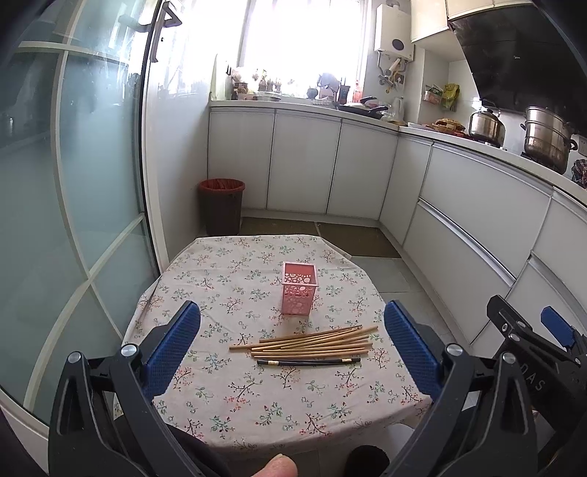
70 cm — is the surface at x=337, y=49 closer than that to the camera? no
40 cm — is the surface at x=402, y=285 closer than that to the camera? no
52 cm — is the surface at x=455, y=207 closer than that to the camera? no
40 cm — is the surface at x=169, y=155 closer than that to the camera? no
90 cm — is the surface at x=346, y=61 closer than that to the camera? no
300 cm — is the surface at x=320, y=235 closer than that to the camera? yes
